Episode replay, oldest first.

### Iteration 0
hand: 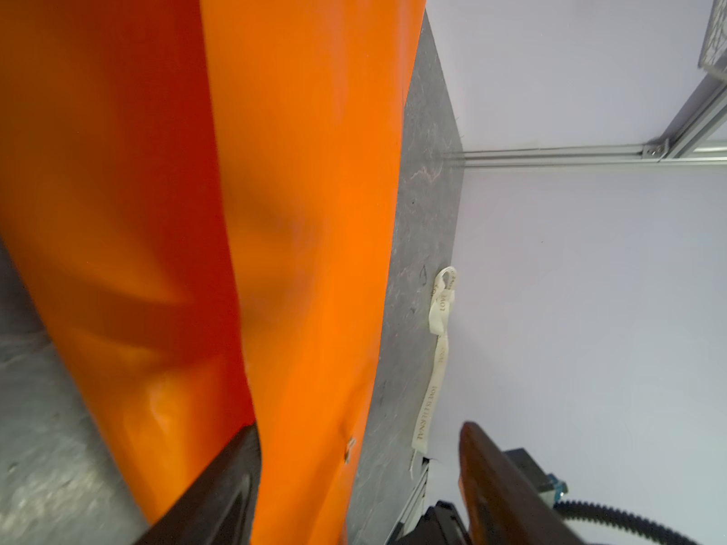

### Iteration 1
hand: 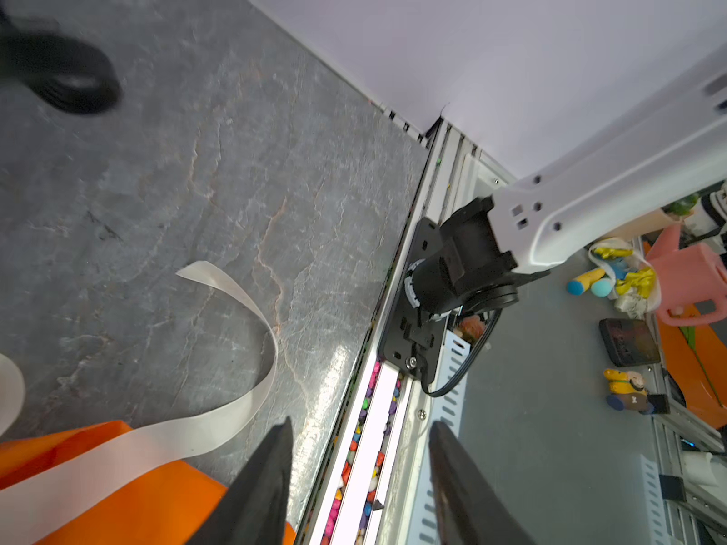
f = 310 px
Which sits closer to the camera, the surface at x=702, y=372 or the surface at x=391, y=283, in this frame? The surface at x=391, y=283.
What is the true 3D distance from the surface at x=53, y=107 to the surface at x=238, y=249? Around 19.0 cm.
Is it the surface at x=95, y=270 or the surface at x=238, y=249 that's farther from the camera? The surface at x=238, y=249.
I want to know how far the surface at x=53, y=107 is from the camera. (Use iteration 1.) Around 25.6 cm.
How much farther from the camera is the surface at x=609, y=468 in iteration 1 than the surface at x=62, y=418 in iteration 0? 32.3 cm.
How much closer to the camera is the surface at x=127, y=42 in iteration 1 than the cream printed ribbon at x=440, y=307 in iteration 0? 31.5 cm.
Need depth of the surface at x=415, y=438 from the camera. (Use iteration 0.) Around 58.8 cm.
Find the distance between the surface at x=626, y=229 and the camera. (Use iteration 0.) Around 66.0 cm.
